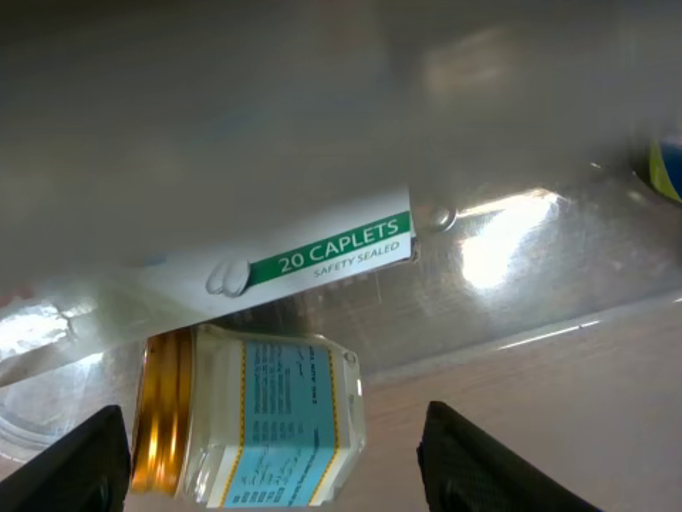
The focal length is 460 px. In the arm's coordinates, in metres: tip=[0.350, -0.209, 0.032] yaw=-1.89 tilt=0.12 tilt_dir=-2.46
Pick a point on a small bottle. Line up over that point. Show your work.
Small bottle: pixel (249, 428)
Spot straight below the gripper: (274, 392)
Error right in the image ~ -0.006 m
Error up in the image ~ -0.004 m
Image right, in the arm's axes = (cos(yaw), sin(yaw)) = (cos(-1.89), sin(-1.89)) = (-0.314, -0.949)
Image up, in the arm's axes = (-sin(yaw), cos(yaw)) = (0.949, -0.314)
Move = error right * image right + error up * image up = -0.006 * (-0.314, -0.949) + (-0.004) * (0.949, -0.314) = (-0.002, 0.007) m
Target = tip + move = (0.350, -0.209) + (-0.002, 0.007) = (0.348, -0.202) m
Length of the move = sqrt((-0.002)**2 + 0.007**2) = 0.007 m
Lined up to begin with (within 0.02 m)? 0.007 < 0.02, so yes
